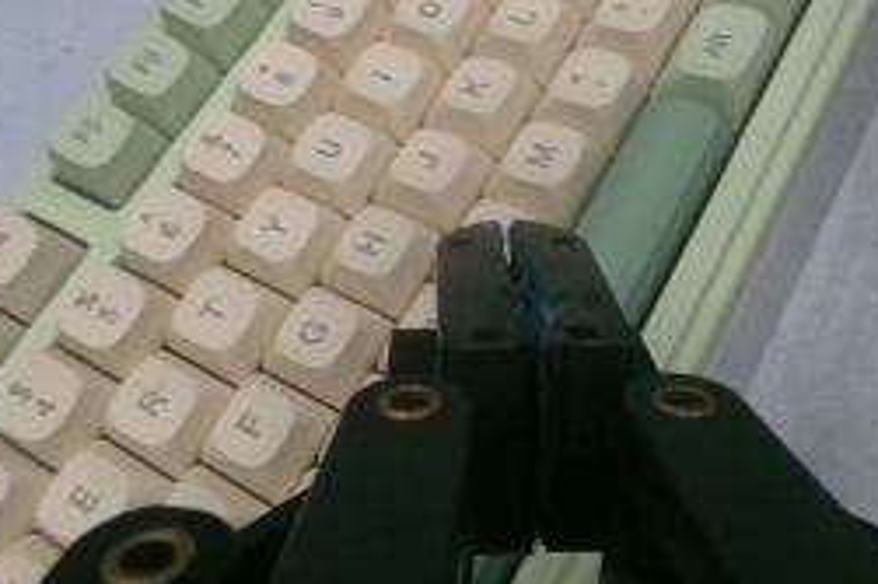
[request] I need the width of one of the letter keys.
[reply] 0.9 inches
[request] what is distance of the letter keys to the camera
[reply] 7.0 inches
